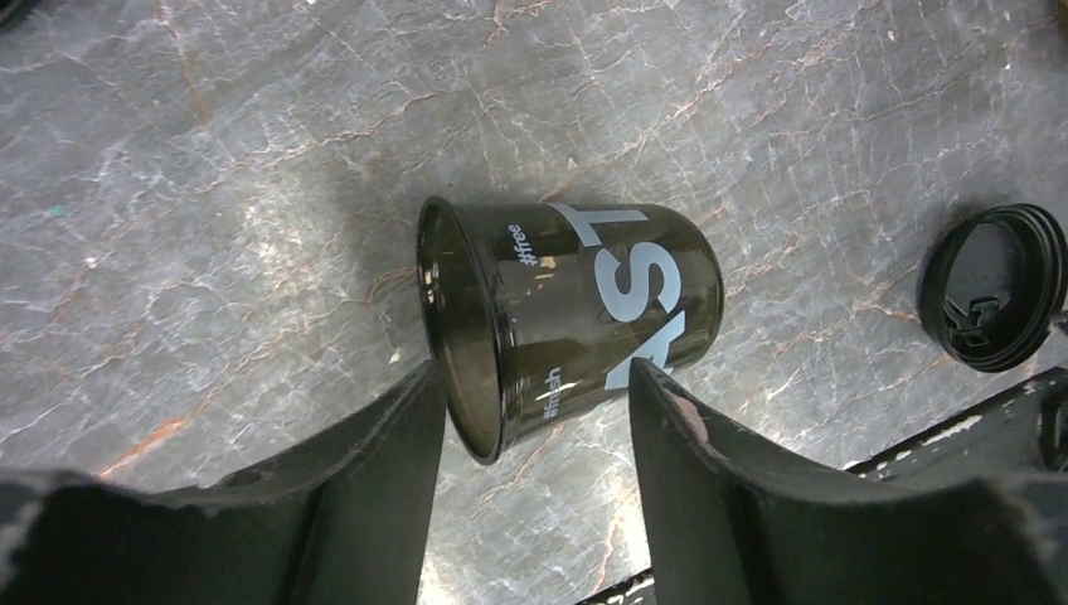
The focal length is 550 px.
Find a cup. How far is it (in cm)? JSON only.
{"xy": [568, 289], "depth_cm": 15.2}
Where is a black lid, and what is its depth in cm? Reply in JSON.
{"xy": [991, 290], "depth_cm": 30.5}
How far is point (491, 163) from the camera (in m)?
0.214
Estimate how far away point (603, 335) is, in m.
0.158
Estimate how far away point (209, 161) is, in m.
0.186
